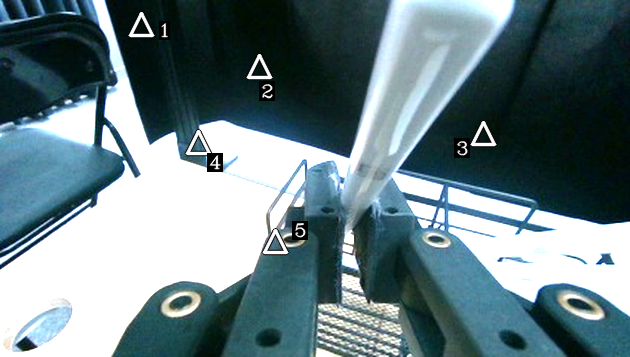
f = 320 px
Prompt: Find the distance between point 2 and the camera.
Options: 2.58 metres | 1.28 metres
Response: 1.28 metres

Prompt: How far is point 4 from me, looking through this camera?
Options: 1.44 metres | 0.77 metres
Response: 1.44 metres

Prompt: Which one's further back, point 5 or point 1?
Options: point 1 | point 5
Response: point 1

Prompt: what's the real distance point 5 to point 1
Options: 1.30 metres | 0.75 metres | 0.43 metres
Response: 1.30 metres

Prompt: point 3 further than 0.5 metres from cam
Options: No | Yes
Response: Yes

